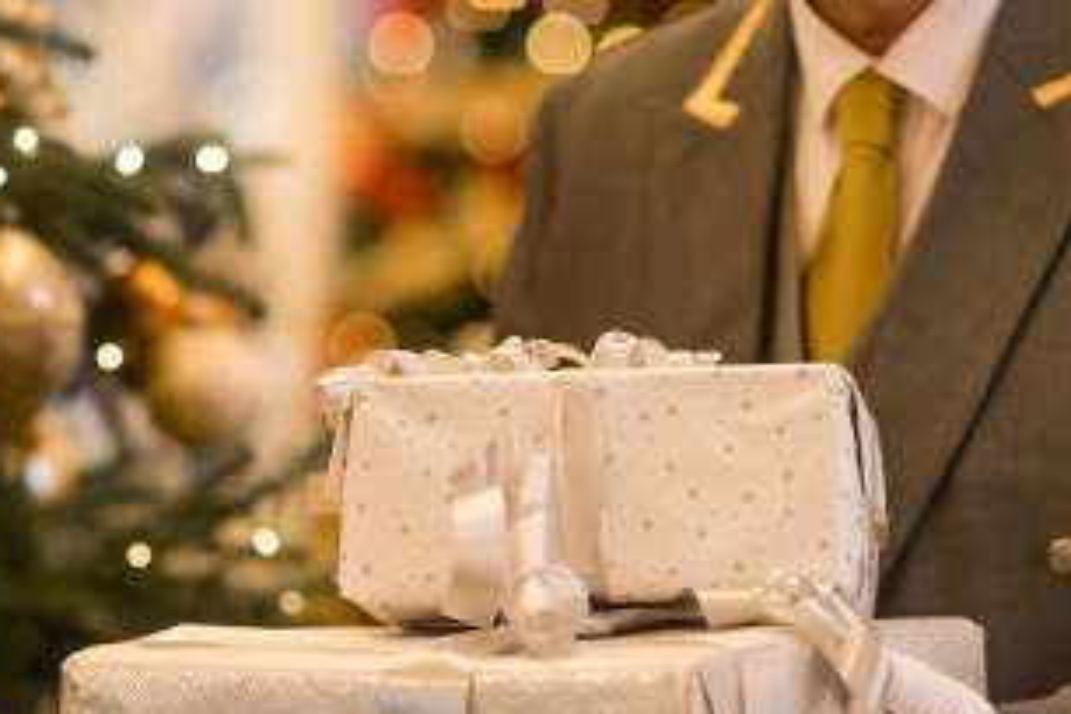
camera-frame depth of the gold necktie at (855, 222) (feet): 7.1
